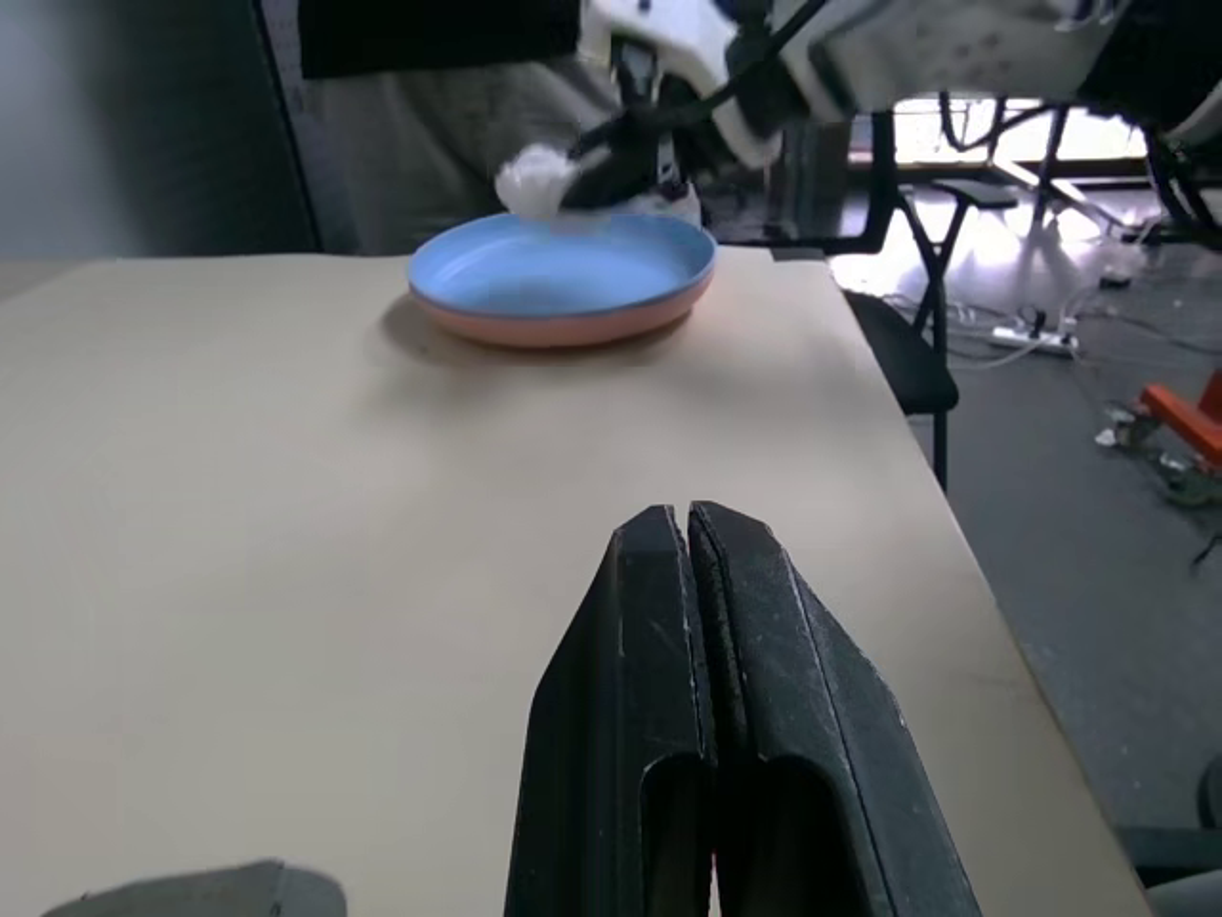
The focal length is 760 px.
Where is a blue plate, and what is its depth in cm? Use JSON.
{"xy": [503, 268], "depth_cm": 50.4}
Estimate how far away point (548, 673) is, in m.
0.072
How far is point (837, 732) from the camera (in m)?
0.062
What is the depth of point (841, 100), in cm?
34.1
